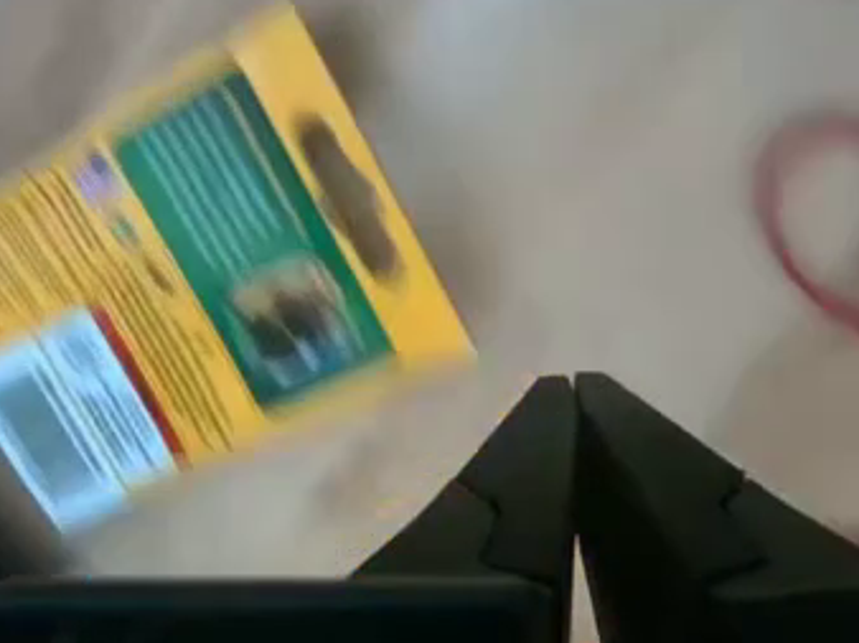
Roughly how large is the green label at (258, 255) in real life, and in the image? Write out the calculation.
Real size ≈ 5.9 cm
Edges: (175, 108), (328, 378)
Apparent size = √((328 − 175)² + (378 − 108)²) = 310 px
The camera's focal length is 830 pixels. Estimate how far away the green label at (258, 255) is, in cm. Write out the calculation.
Depth = focal length × real size ÷ apparent size = 830 × 5.9 ÷ 310 = 15.8 cm
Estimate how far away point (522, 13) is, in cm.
14.6
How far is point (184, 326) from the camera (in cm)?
16.6
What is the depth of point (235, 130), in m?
0.151
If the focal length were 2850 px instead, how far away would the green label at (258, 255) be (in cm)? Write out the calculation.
Depth = focal length × real size ÷ apparent size = 2850 × 5.9 ÷ 310 = 54.2 cm
